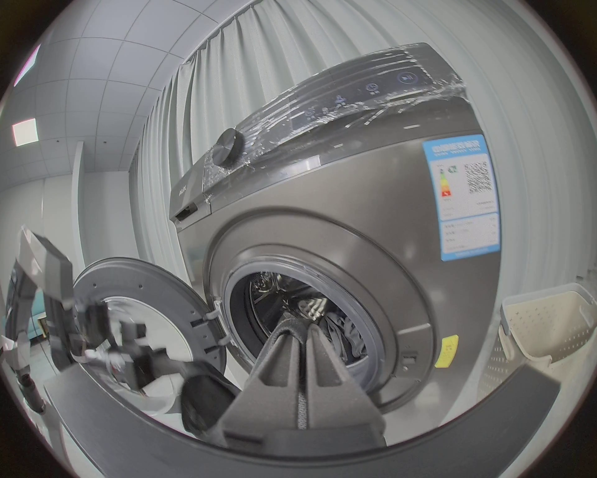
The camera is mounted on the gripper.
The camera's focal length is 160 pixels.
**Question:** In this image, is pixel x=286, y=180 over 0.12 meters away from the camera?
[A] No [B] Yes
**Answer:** B

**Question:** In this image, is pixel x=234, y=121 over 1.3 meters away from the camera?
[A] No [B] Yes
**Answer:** A

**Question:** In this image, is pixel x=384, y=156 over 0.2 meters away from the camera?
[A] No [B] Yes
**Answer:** A

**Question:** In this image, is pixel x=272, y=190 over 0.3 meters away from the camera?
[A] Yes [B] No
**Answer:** B

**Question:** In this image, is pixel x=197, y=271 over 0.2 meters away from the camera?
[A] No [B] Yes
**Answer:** B

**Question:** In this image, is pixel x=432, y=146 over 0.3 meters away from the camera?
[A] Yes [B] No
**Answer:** B

